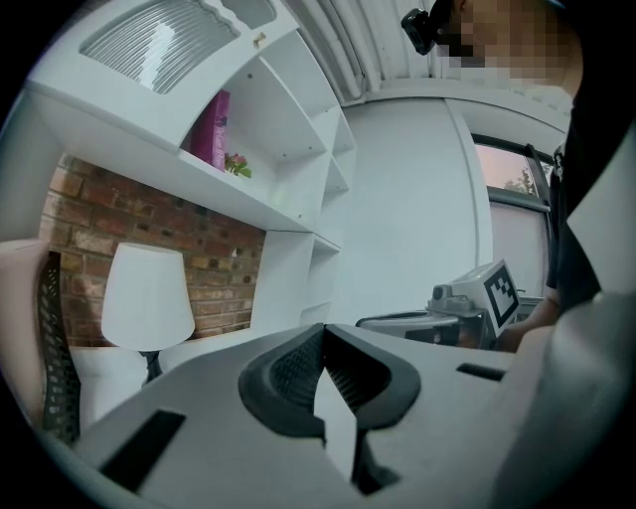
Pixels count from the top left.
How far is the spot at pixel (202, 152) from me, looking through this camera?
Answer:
0.241 m
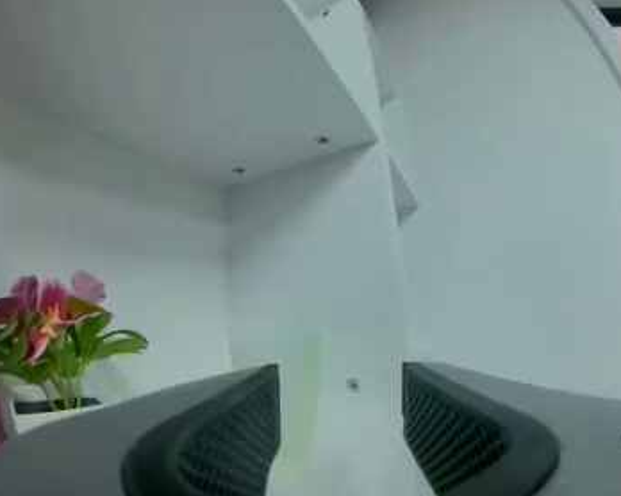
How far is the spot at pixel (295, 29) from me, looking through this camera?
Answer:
0.150 m
